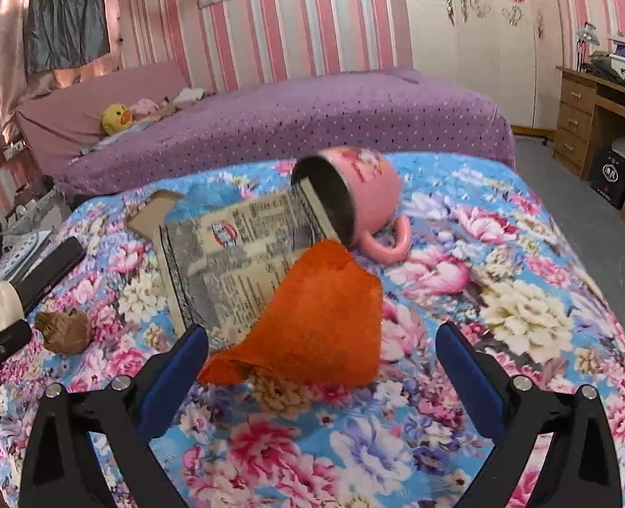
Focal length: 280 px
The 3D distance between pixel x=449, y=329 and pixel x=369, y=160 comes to 14.0 cm.
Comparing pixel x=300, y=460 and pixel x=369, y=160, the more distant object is pixel x=369, y=160.
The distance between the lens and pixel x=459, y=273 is 17.6 cm.
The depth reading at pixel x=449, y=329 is 9.8 cm.
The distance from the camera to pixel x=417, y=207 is 24.5 cm.
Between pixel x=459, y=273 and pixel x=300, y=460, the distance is 15.4 cm.
